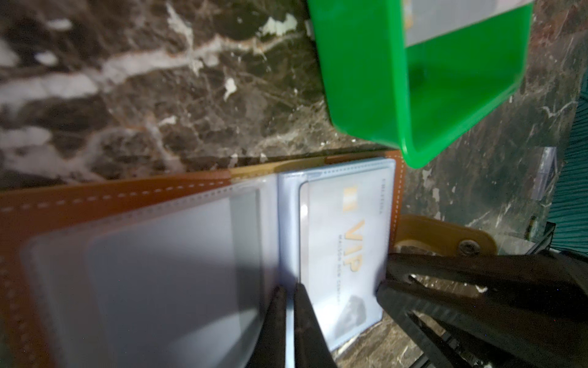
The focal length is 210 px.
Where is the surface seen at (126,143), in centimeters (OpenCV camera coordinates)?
(-4.7, -0.9, 6.1)

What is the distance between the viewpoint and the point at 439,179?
15.9cm

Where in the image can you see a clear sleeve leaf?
[289,335]

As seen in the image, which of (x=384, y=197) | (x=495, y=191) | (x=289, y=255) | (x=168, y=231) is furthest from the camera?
(x=495, y=191)

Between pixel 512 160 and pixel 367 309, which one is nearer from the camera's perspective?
pixel 367 309

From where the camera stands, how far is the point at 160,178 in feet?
0.214

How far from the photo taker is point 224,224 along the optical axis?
0.242ft

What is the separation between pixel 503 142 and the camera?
0.691 feet

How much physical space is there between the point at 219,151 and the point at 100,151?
33 millimetres

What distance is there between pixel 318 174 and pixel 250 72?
0.148 ft

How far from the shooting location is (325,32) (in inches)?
2.93

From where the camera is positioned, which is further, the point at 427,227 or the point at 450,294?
the point at 427,227

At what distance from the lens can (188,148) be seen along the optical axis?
69mm

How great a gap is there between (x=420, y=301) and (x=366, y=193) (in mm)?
57

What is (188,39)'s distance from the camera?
0.063 m

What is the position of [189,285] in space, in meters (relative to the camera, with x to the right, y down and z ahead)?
(-0.034, 0.034, 0.071)

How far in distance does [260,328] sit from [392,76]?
0.098 metres

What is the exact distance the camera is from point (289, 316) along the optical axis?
0.299ft
